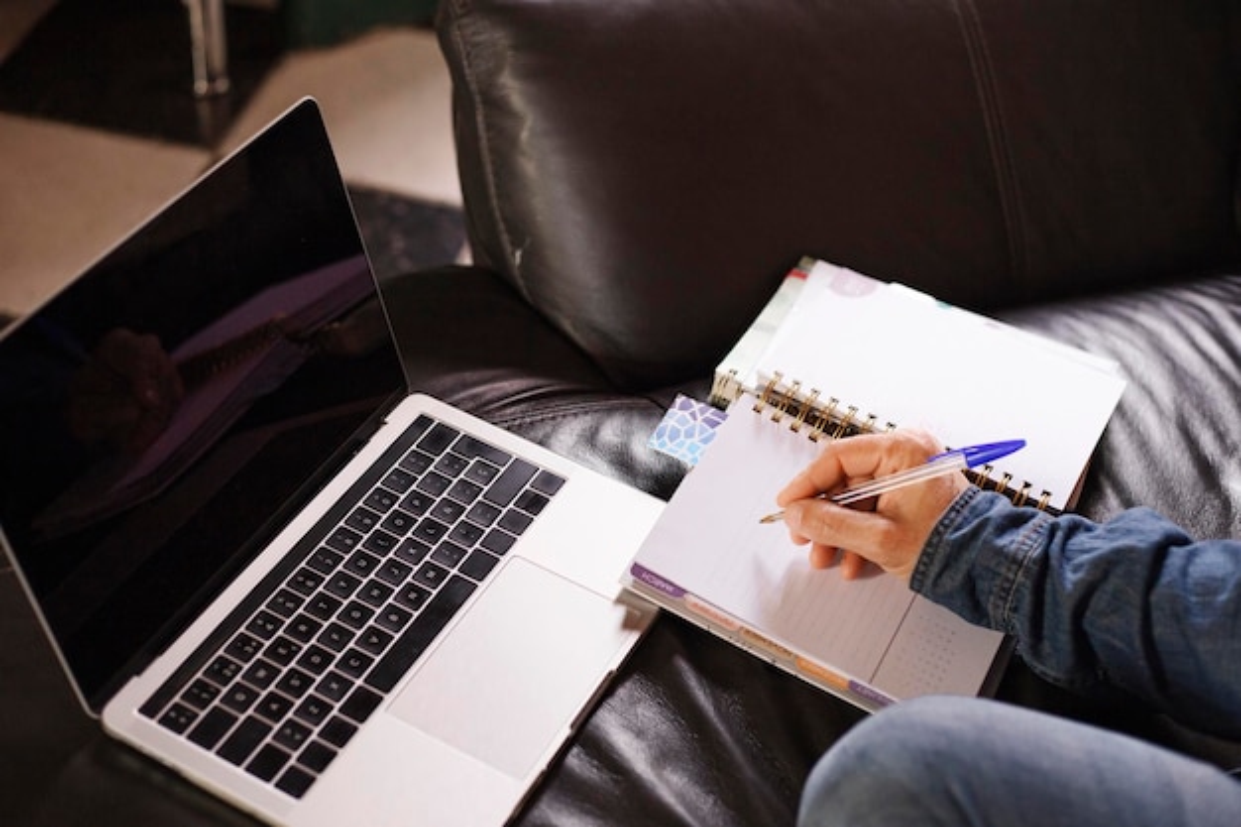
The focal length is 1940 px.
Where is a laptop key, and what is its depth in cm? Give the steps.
Position in the image: (419, 635)
Edges: (373, 689), (466, 580)
Size in the image = √((466 - 373)² + (689 - 580)²) = 143 px
True size ≈ 7.4 cm
Distance = focal length · true size / size in the image = 1940 · 7.4 / 143 = 100.4 cm
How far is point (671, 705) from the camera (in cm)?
100.6
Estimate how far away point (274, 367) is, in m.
1.021
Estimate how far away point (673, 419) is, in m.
1.143
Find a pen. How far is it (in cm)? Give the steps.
Position in the image: (920, 472)
Edges: (760, 520), (1023, 441)
Size in the image = √((1023 - 760)² + (520 - 441)²) = 275 px
True size ≈ 14.4 cm
Distance = focal length · true size / size in the image = 1940 · 14.4 / 275 = 101.6 cm
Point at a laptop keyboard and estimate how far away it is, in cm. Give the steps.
Position in the image: (355, 607)
Edges: (213, 750), (506, 453)
Size in the image = √((506 - 213)² + (750 - 453)²) = 417 px
True size ≈ 21.7 cm
Distance = focal length · true size / size in the image = 1940 · 21.7 / 417 = 101.0 cm
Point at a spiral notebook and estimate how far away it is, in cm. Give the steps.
Position in the image: (849, 393)
Edges: (722, 635), (996, 322)
Size in the image = √((996 - 722)² + (635 - 322)²) = 416 px
True size ≈ 23.6 cm
Distance = focal length · true size / size in the image = 1940 · 23.6 / 416 = 110.1 cm
